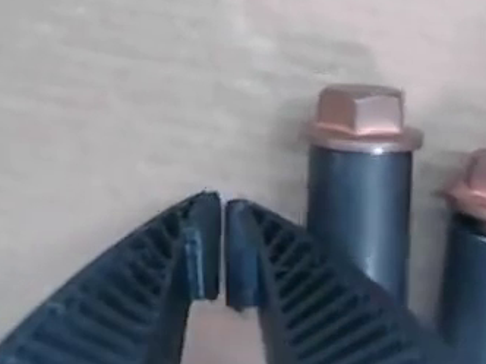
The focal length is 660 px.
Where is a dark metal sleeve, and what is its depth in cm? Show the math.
Position in the image: (360, 190)
Endpoints: (308, 221), (409, 225)
Span in the image = √((409 − 308)² + (225 − 221)²) = 101 px
Physical span ≈ 1.7 cm
Depth = focal length × physical span ÷ span in the image = 660 × 1.7 ÷ 101 = 11.1 cm
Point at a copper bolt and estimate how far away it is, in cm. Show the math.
Position in the image: (360, 117)
Endpoints: (365, 85), (365, 152)
Span in the image = 152 − 85 = 67 px
Physical span ≈ 1.2 cm
Depth = focal length × physical span ÷ span in the image = 660 × 1.2 ÷ 67 = 11.8 cm
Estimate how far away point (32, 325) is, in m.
0.089
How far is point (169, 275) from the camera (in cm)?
10.1
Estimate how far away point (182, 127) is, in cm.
13.5
